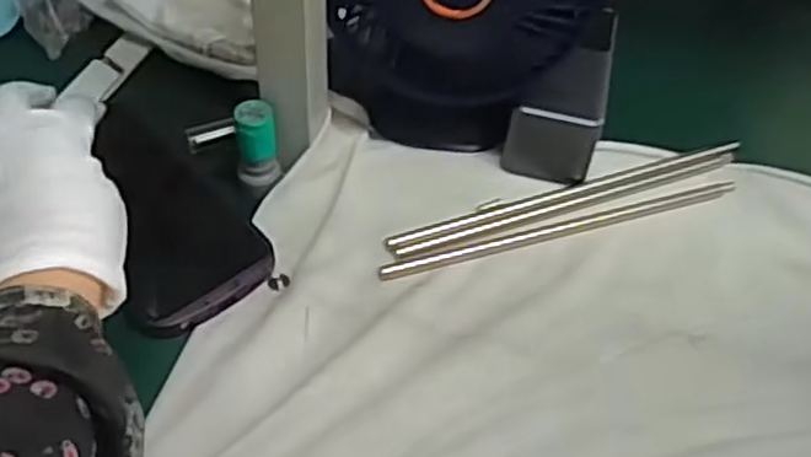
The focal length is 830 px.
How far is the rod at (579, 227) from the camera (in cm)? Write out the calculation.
Edge pixels: (378, 274), (735, 185)
Real size ~ 20.9 cm
Size in pixels = sqrt((735 - 378)**2 + (274 - 185)**2) = 368 px
Distance = focal length * real size / size in pixels = 830 * 20.9 / 368 = 47.1 cm
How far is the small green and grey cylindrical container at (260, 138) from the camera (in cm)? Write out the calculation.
Edge pixels: (253, 99), (261, 187)
Real size ~ 4.9 cm
Size in pixels = sqrt((261 - 253)**2 + (187 - 99)**2) = 88 px
Distance = focal length * real size / size in pixels = 830 * 4.9 / 88 = 46.2 cm
